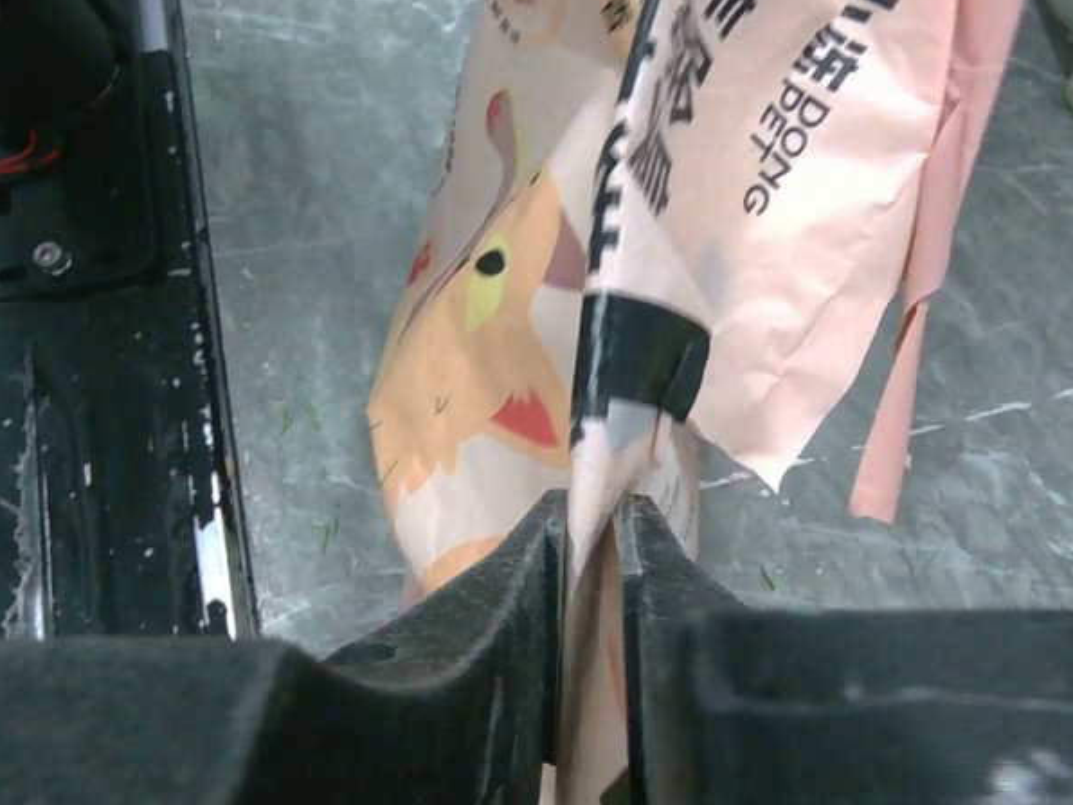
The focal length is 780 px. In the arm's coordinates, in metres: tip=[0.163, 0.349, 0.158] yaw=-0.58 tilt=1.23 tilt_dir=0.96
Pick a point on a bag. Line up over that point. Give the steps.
Bag: pixel (712, 143)
Going straight down, the gripper lands at: (598, 512)
Error right in the image ≈ 0.024 m
Error up in the image ≈ 0.085 m
Image right, in the arm's axes = (cos(yaw), sin(yaw)) = (cos(-0.58), sin(-0.58)) = (0.836, -0.548)
Image up, in the arm's axes = (-sin(yaw), cos(yaw)) = (0.548, 0.836)
Move = error right × image right + error up × image up = 0.024 × (0.836, -0.548) + 0.085 × (0.548, 0.836) = (0.067, 0.058) m
Target = tip + move = (0.163, 0.349) + (0.067, 0.058) = (0.230, 0.407) m
Distance to move = √(0.067² + 0.058²) = 0.089 m
Lined up before the move (within 0.02 m)? 0.089 ≥ 0.02, so no
